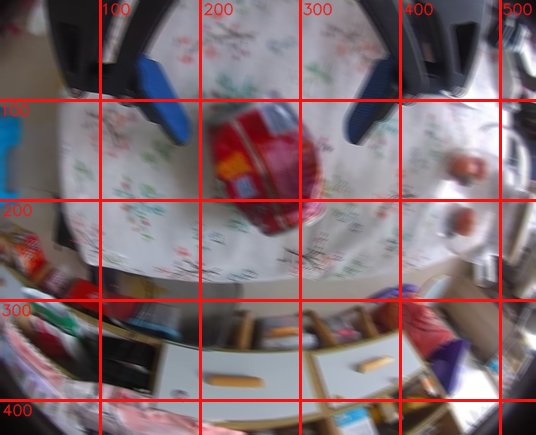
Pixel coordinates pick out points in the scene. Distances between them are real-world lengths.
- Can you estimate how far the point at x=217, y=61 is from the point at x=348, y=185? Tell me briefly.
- That's roughly 0.143 metres.
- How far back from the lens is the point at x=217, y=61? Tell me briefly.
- I'd estimate 0.122 metres.
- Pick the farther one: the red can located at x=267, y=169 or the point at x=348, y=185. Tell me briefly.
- That would be the point at x=348, y=185.
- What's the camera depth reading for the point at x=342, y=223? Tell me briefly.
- Roughly 0.173 metres from the viewpoint.
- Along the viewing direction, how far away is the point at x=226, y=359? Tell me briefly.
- It's about 0.384 metres away.
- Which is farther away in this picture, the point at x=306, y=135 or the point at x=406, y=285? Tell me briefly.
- That's the point at x=406, y=285.
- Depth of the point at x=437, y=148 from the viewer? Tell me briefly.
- About 0.161 metres from the camera.
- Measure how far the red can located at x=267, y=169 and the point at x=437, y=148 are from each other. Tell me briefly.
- About 0.192 metres.
